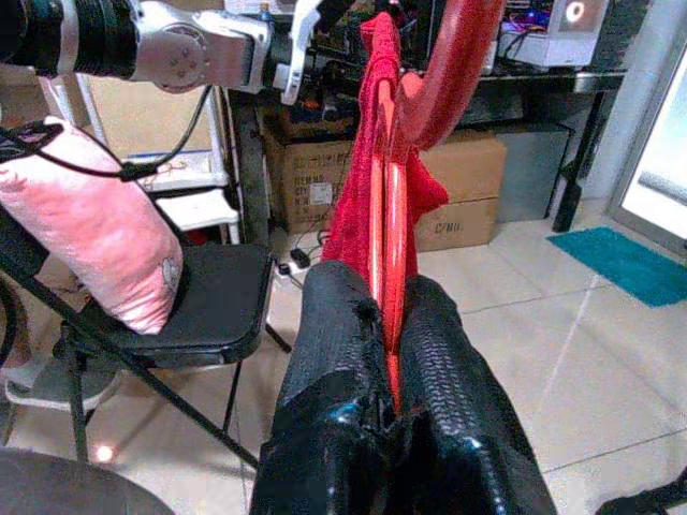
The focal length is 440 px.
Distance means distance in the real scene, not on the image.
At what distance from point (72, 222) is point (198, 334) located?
29.1cm

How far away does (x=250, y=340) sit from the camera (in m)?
0.847

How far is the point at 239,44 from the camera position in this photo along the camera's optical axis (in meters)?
0.360

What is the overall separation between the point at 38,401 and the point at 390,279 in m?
1.238

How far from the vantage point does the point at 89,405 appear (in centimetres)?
91.6

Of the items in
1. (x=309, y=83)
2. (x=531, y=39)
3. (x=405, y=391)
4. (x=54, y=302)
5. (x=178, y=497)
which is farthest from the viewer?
(x=531, y=39)

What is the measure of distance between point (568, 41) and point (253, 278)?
1270 millimetres

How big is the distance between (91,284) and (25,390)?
490 mm

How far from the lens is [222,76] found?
0.372 metres

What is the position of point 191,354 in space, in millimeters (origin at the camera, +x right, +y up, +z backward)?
(-275, -183, -783)

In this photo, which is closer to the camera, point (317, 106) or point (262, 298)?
point (317, 106)

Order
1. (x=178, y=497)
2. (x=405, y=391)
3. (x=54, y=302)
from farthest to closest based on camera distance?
(x=178, y=497)
(x=54, y=302)
(x=405, y=391)

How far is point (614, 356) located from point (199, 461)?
3.675 ft

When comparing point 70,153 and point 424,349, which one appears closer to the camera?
point 424,349

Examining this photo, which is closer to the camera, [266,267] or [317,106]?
[317,106]

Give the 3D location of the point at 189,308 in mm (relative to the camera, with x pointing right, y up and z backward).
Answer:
(-318, -113, -891)

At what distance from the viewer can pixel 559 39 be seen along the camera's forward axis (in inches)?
54.91

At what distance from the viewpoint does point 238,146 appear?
1.357 m

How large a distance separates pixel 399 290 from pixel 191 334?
824mm

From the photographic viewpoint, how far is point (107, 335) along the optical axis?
825 millimetres

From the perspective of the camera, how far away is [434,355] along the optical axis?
0.210ft

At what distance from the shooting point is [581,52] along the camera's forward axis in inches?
56.09

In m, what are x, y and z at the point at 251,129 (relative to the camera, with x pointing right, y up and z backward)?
(-0.285, 0.386, -1.339)
